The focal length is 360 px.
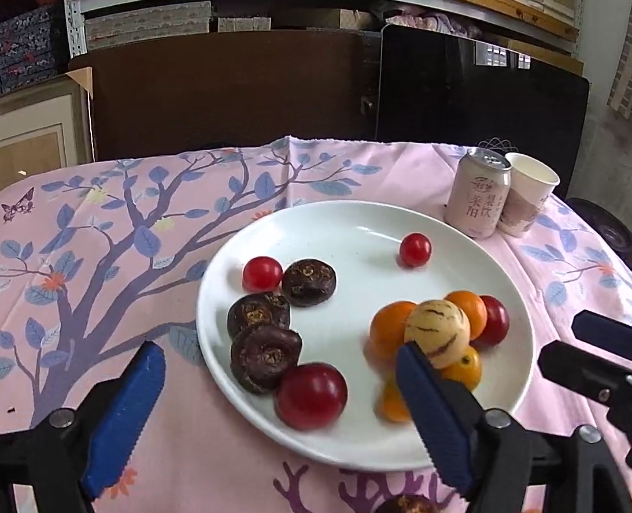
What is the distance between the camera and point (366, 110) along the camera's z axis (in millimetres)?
1049

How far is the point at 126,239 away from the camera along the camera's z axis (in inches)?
12.80

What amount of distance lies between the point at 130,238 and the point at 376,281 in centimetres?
24.4

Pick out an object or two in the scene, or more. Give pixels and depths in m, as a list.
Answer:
- red plum (311, 396): 0.180 m
- dark wrinkled fruit (265, 357): 0.201 m

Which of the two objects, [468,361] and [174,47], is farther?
[174,47]

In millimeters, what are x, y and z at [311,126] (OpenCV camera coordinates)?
(-9, -396, 1039)

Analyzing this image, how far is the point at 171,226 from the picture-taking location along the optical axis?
1.157ft

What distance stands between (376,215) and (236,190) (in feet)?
0.548

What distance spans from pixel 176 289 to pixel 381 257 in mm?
186

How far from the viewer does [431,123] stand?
1.018 meters

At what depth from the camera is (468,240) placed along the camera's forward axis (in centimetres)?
31.5

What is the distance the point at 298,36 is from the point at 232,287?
89.9 cm

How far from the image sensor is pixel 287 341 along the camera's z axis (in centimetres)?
21.0

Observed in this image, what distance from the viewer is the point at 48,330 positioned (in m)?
0.228

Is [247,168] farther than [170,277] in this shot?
Yes

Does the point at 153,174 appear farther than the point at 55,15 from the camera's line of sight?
No

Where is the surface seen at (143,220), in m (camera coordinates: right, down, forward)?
(-0.188, -0.039, 0.355)

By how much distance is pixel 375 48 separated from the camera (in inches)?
37.11
